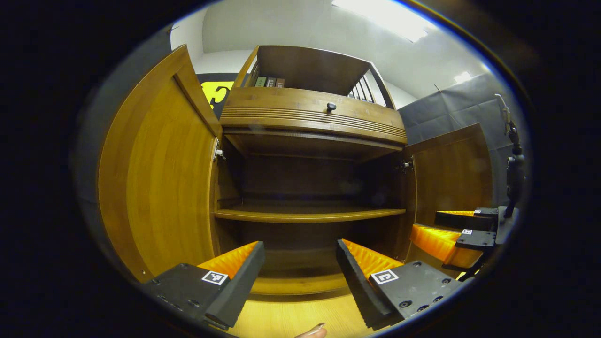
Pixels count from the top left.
Prompt: which is deeper pixel (284,94) or pixel (207,179)
Answer in a sentence.
Response: When pixel (284,94) and pixel (207,179) are compared by camera distance, the farther is pixel (284,94).

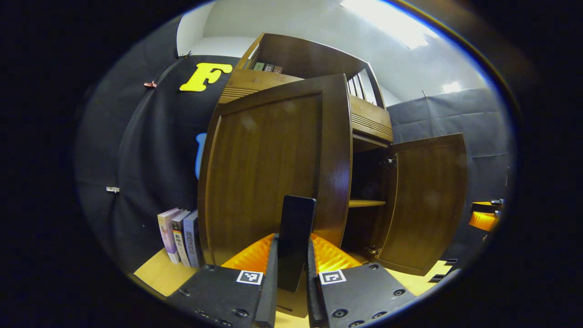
Prompt: which is deeper pixel (383,77) or pixel (387,113)
Answer in a sentence.
Response: When pixel (383,77) and pixel (387,113) are compared by camera distance, the farther is pixel (383,77).

